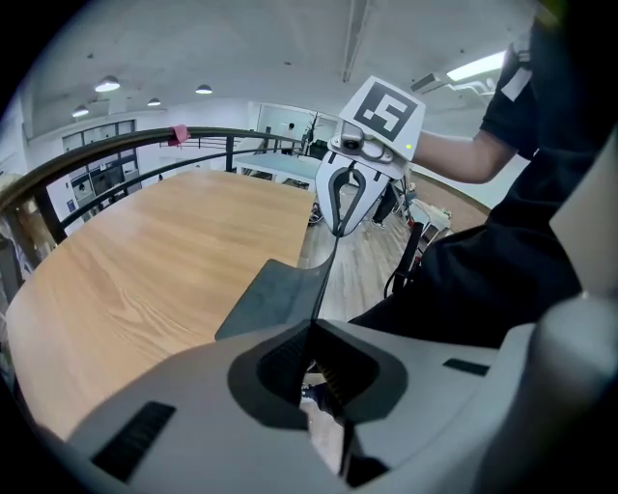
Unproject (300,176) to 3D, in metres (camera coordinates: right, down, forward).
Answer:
(-0.067, -0.605, 1.162)

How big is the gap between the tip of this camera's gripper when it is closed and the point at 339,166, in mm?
175

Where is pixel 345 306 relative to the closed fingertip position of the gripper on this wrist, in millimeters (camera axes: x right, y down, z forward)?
(306, 459, 1074)

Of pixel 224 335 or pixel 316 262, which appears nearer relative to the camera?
pixel 224 335

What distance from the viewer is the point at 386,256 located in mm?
1932

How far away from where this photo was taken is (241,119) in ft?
12.838

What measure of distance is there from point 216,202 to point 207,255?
0.924ft

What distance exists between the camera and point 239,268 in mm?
286

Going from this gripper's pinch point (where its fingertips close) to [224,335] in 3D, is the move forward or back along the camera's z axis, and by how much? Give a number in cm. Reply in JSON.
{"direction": "forward", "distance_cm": 7.1}

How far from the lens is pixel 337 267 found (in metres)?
1.520

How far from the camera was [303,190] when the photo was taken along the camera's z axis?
785 mm

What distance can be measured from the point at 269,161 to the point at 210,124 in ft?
15.899

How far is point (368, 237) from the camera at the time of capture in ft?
7.168

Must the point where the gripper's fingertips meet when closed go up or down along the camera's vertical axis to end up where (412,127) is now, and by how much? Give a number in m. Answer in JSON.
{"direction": "up", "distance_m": 0.184}

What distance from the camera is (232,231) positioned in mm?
371

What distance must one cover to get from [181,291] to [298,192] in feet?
2.190

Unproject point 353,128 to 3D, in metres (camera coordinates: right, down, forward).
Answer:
(0.051, -0.133, 0.133)

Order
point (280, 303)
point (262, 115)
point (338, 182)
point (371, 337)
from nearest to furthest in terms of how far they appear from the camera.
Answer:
point (371, 337)
point (338, 182)
point (280, 303)
point (262, 115)

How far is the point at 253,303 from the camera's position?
0.763 ft

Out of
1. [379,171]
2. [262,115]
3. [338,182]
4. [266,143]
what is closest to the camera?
[379,171]

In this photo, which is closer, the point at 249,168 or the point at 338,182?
the point at 338,182

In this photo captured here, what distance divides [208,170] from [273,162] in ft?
2.598

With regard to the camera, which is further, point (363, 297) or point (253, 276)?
point (363, 297)

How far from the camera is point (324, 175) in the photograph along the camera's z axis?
18.3 cm

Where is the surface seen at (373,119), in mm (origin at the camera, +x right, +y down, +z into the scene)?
(69, -137, 118)

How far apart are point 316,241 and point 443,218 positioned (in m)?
2.632

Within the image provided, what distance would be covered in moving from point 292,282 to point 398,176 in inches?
10.12
